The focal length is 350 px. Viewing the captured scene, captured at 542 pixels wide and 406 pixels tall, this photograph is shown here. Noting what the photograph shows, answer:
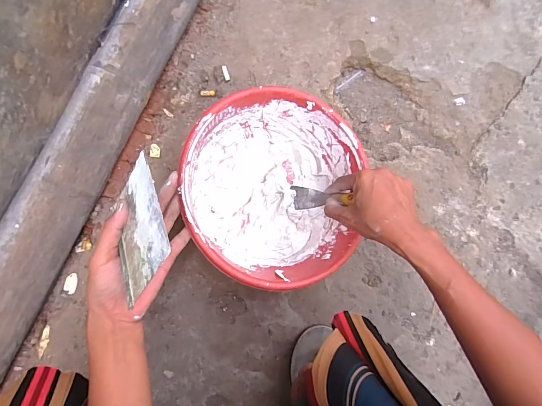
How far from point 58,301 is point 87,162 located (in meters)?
0.213

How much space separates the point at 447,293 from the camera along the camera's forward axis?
1.091ft

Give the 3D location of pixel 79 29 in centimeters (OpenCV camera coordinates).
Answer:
(-24.2, -22.0, 43.8)

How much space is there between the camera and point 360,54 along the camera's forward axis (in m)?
0.596

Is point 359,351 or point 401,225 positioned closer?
point 359,351

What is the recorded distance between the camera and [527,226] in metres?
0.592

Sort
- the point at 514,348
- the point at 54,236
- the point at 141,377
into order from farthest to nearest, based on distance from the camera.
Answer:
the point at 54,236 > the point at 141,377 > the point at 514,348

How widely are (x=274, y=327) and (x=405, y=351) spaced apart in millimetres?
214

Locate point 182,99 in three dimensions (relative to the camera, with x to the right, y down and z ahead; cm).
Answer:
(-14.4, -17.0, 56.5)

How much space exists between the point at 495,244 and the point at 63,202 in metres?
0.669

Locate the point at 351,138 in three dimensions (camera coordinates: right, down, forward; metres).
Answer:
(0.112, -0.091, 0.484)

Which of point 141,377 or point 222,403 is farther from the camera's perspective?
point 222,403

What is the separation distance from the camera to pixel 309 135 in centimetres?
53.2

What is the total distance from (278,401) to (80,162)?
0.446m

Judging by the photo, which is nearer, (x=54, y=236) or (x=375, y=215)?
(x=375, y=215)

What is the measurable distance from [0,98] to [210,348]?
414mm

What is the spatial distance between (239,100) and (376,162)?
266 mm

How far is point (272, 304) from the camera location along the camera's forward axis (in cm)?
53.9

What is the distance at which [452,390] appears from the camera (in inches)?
21.82

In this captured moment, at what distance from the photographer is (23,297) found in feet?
1.451

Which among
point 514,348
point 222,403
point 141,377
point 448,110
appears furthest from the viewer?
point 448,110

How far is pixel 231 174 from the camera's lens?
52.4 centimetres

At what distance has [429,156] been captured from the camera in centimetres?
59.4
